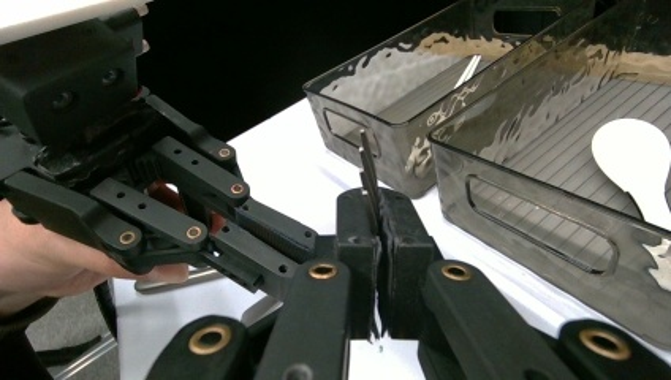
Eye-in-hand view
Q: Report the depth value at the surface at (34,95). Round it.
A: ~0.11 m
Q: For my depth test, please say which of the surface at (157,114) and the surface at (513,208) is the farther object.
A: The surface at (513,208)
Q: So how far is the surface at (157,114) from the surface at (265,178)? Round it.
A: ~0.24 m
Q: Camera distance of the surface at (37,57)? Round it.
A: ~0.11 m
